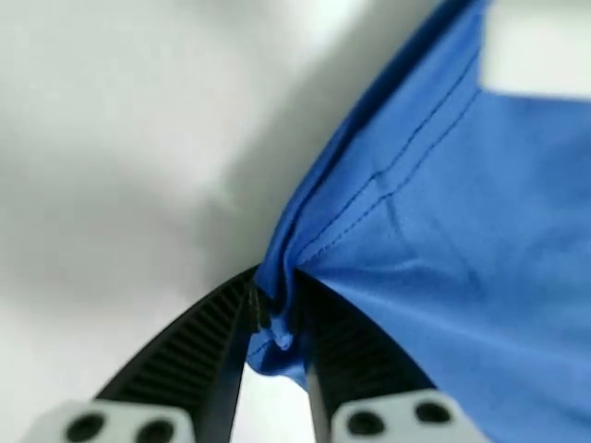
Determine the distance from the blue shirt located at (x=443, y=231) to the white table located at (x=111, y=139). 10.6 cm or so.
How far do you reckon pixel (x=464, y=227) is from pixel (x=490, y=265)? My estimate is 1.8 cm.
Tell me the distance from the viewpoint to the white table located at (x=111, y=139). The camera is 12.1 cm from the white table located at (x=111, y=139).
